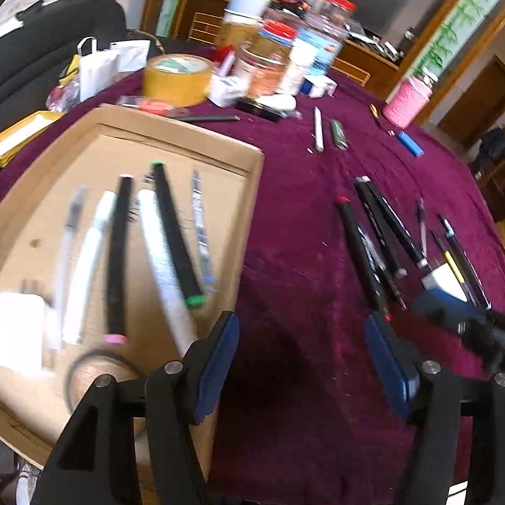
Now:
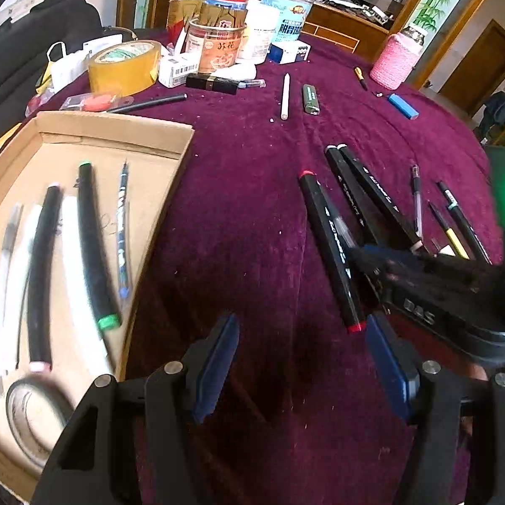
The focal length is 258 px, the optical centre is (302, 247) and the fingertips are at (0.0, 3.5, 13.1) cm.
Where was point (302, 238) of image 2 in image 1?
[341, 250]
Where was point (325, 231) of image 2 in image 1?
[360, 246]
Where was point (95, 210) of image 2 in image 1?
[172, 206]
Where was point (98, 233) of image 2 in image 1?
[177, 226]
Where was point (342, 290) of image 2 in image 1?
[372, 291]
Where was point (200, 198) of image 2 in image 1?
[259, 211]
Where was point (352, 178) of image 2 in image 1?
[375, 207]
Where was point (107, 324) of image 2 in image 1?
[197, 302]
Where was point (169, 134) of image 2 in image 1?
[241, 153]
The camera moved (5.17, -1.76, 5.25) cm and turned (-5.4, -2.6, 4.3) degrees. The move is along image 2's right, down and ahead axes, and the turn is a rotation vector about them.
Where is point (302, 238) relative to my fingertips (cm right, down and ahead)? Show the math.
Same point in image 1: (341, 250)
Lens distortion: small
Without the rotation = (341, 250) rotated by (5.4, 2.6, -4.3) degrees = (352, 222)
Parallax in x = 352 - 302 = 50 px
Pixels from centre = 352 - 302 = 50 px
Depth = (focal length * move right - pixels from centre * move ahead) / parallax = (258 * 5.17 - 50 * 5.25) / 50 = (1333.86 - 262.5) / 50 = 1071.36 / 50 = 21.4 cm
Right of the camera = (x - centre x) * depth / focal length = (302 - 302) * 21.4 / 258 = 0.0 cm
Down from the camera = (y - centre y) * depth / focal length = (238 - 247) * 21.4 / 258 = -0.7 cm
Offset = (right, down, depth) - fingertips = (0.0, -0.7, 21.4) - (0.0, 3.5, 13.1) = (0.0, -4.2, 8.3) cm
Would closing now pinch that exact spot? no
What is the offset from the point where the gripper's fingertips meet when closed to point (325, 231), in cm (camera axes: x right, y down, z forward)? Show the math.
Same point in image 1: (360, 246)
Lens distortion: small
Without the rotation = (360, 246) rotated by (5.4, 2.6, -4.3) degrees = (372, 217)
Parallax in x = 372 - 325 = 47 px
Pixels from centre = 372 - 302 = 70 px
Depth = (focal length * move right - pixels from centre * move ahead) / parallax = (258 * 5.17 - 70 * 5.25) / 47 = (1333.86 - 367.5) / 47 = 966.36 / 47 = 20.6 cm
Right of the camera = (x - centre x) * depth / focal length = (325 - 302) * 20.6 / 258 = 1.8 cm
Down from the camera = (y - centre y) * depth / focal length = (231 - 247) * 20.6 / 258 = -1.3 cm
Offset = (right, down, depth) - fingertips = (1.8, -1.3, 20.6) - (0.0, 3.5, 13.1) = (1.8, -4.8, 7.5) cm
Would closing now pinch that exact spot? no
